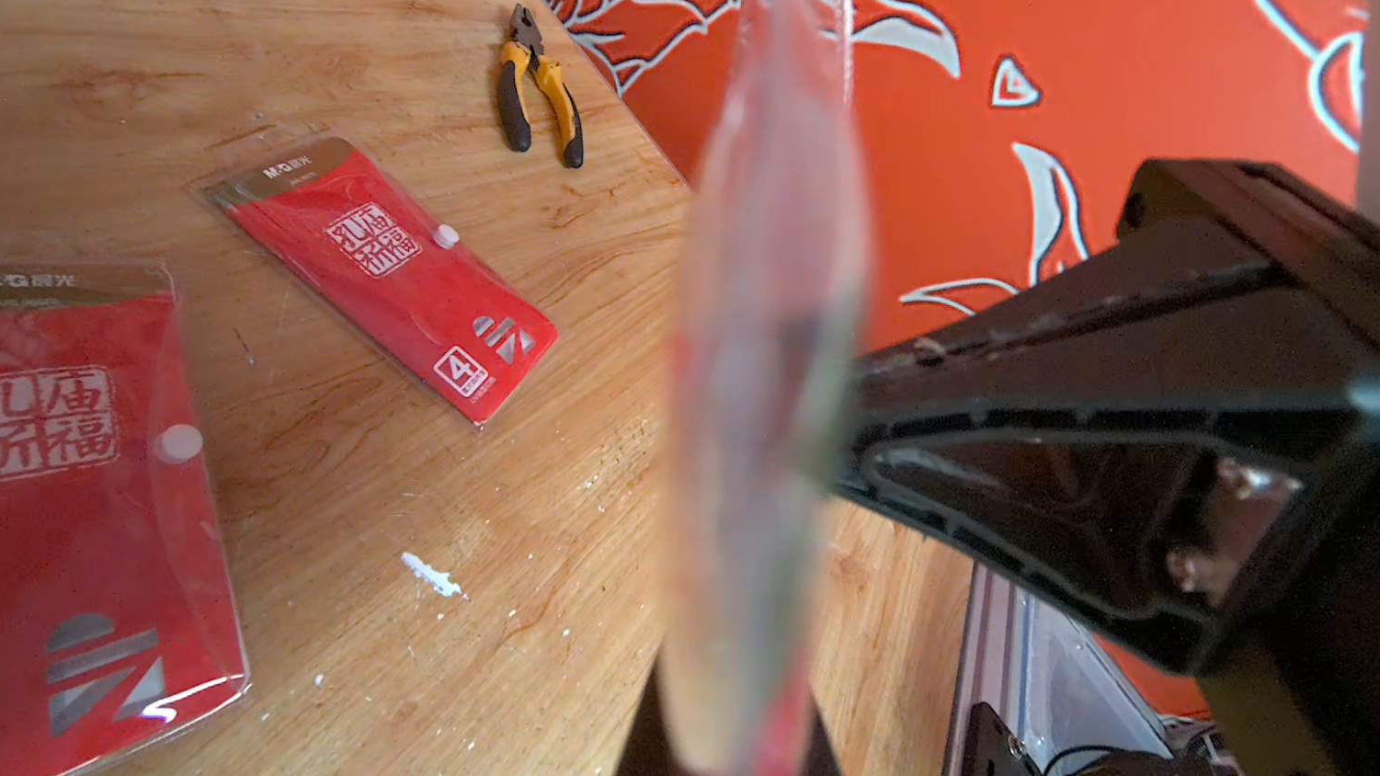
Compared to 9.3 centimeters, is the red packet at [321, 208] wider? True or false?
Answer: False
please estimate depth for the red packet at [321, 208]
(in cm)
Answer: That's 31.6 centimeters.
